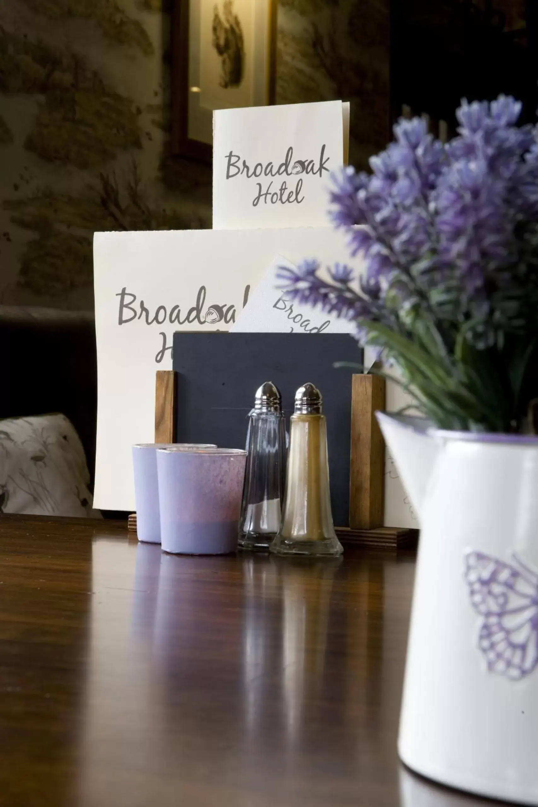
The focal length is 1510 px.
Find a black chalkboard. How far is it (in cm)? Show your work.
Position in the image: (248, 367)
Edges: (172, 361), (350, 415)
Size in pixels = sqrt((350 - 172)**2 + (415 - 361)**2) = 186 px
Physical size ~ 16.4 cm
Depth = focal length * physical size / size in pixels = 1510 * 16.4 / 186 = 133.1 cm
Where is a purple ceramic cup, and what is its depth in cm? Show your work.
Position in the image: (200, 499)
Edges: (196, 554), (204, 449)
Size in pixels = sqrt((204 - 196)**2 + (554 - 449)**2) = 105 px
Physical size ~ 8.4 cm
Depth = focal length * physical size / size in pixels = 1510 * 8.4 / 105 = 120.8 cm
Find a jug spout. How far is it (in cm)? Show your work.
Position in the image: (410, 453)
Edges: (400, 415), (419, 520)
Size in pixels = sqrt((419 - 400)**2 + (520 - 415)**2) = 107 px
Physical size ~ 5.6 cm
Depth = focal length * physical size / size in pixels = 1510 * 5.6 / 107 = 79.0 cm
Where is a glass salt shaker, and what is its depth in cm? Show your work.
Position in the image: (306, 483)
Edges: (306, 554), (308, 383)
Size in pixels = sqrt((308 - 306)**2 + (554 - 383)**2) = 171 px
Physical size ~ 13.8 cm
Depth = focal length * physical size / size in pixels = 1510 * 13.8 / 171 = 121.9 cm
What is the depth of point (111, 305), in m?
1.432
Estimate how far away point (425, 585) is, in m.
0.765
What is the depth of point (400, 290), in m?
0.758
